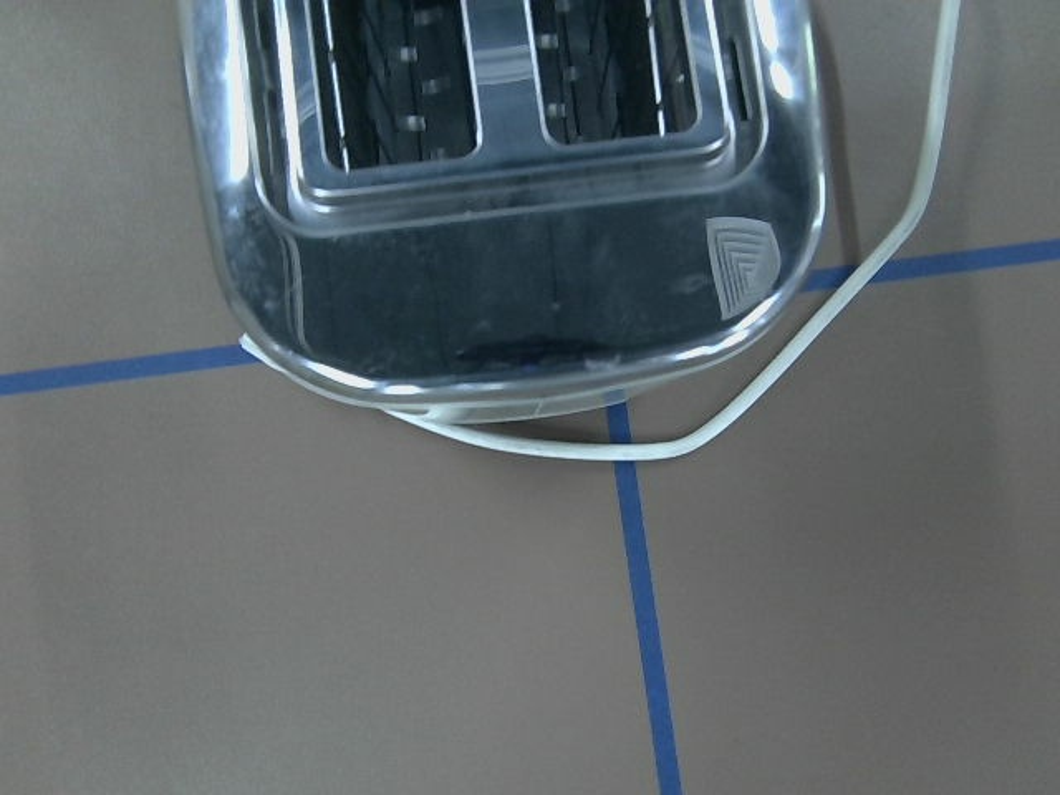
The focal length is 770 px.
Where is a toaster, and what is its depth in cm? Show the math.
Pixel: (487, 211)
Opposite edges: (207, 211), (822, 211)
Size in pixels = 822 − 207 = 615 px
Actual size ≈ 14.7 cm
Depth = focal length × actual size ÷ size in pixels = 770 × 14.7 ÷ 615 = 18.4 cm
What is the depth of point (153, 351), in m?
0.366
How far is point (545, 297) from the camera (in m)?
0.181
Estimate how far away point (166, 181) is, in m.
0.371
